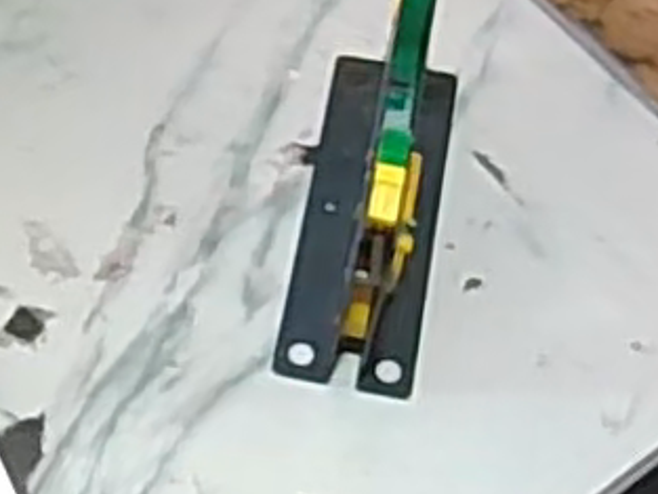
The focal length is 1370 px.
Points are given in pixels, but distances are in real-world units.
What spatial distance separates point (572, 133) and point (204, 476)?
30.8 cm

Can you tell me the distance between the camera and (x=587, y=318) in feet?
2.468

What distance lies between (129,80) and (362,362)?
231 mm

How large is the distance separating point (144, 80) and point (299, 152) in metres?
0.106

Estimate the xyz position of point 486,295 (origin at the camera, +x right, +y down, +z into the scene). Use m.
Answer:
(0.085, 0.026, 0.754)

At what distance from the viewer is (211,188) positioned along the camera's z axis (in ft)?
2.524

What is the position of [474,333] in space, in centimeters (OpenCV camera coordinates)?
(7.7, 4.6, 73.9)

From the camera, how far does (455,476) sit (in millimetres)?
695

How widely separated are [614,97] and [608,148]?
3.9 cm

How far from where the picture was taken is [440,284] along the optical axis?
2.467ft

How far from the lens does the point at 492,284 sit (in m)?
0.757

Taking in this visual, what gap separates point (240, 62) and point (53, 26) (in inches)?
4.67

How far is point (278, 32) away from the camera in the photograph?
83.7cm

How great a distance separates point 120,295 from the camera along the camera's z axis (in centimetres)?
72.8

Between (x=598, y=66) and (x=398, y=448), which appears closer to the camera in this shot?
(x=398, y=448)

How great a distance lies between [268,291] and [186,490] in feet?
0.394

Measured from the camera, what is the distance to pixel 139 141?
0.785 metres

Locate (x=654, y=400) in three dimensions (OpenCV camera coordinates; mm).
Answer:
(169, 80, 727)

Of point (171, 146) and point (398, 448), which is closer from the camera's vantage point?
point (398, 448)

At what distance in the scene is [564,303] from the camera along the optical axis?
0.756 metres
